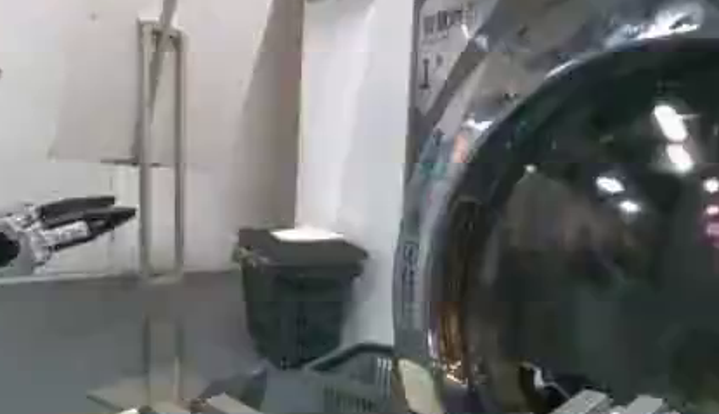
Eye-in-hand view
1. Farther one, pixel (517, 90) or pixel (35, 349)? Answer in a sentence.
Between pixel (35, 349) and pixel (517, 90), the one that lies farther from the camera is pixel (35, 349).
2. Give me the range from the camera to pixel (395, 35). Answer in a sentence.
The z-distance from the camera to pixel (395, 35) is 1.88 m.
3. Who's closer to the camera, pixel (187, 340) or pixel (174, 38)? Answer in a sentence.
Of pixel (187, 340) and pixel (174, 38), the one in front from the camera's view is pixel (174, 38).
4. Which is the more distant of pixel (6, 388) and pixel (45, 134)? Answer in a sentence.
In terms of distance to the camera, between pixel (6, 388) and pixel (45, 134) the larger belongs to pixel (45, 134).
5. Length of the straight line joining pixel (35, 349) and pixel (395, 35)? Answer in a sentence.
From pixel (35, 349) to pixel (395, 35) it is 1.66 m.
6. Estimate the true distance between pixel (174, 38) and pixel (187, 340). Answer in a sentence.
The straight-line distance between pixel (174, 38) and pixel (187, 340) is 1.13 m.
